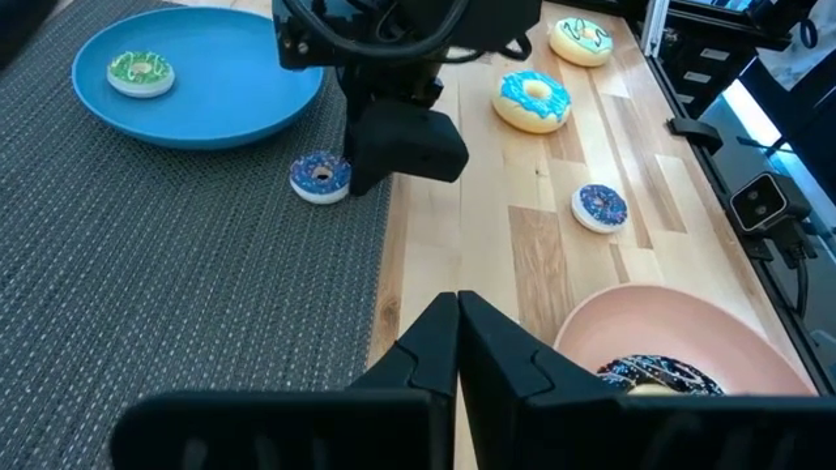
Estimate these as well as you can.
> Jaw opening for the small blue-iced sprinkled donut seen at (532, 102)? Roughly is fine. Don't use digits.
Three inches
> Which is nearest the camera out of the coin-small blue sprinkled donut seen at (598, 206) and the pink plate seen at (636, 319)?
The pink plate
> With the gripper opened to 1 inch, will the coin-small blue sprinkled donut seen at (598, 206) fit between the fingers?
No
